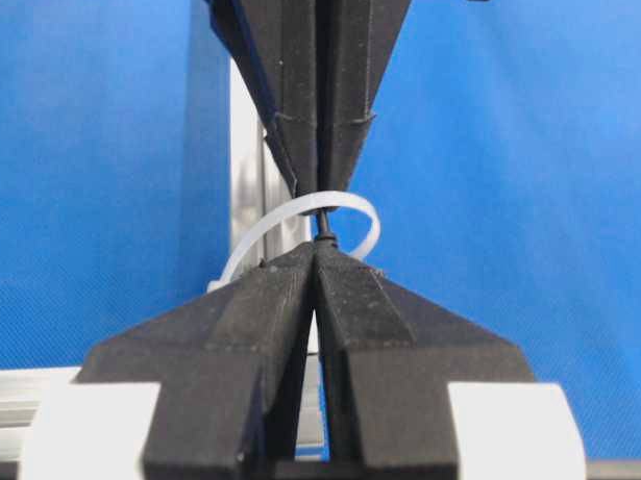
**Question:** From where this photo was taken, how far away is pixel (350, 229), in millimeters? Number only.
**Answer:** 274

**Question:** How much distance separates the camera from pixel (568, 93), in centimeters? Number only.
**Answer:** 32.7

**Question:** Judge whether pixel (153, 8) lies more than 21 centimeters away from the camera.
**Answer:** Yep

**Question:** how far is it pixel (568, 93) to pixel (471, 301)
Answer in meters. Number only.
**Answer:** 0.134

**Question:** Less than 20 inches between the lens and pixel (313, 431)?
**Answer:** Yep

